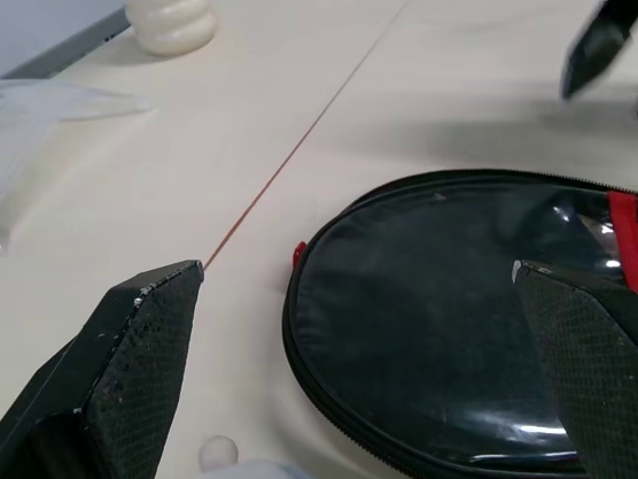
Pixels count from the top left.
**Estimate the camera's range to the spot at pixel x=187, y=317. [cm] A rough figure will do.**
9 cm.

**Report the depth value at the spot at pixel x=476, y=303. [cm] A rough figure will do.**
21 cm.

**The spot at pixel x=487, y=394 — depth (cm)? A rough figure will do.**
17 cm.

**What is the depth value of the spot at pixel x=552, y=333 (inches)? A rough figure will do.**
3 in.

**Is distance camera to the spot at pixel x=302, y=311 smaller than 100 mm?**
No.

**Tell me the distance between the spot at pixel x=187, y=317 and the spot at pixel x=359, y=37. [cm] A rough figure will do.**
45 cm.

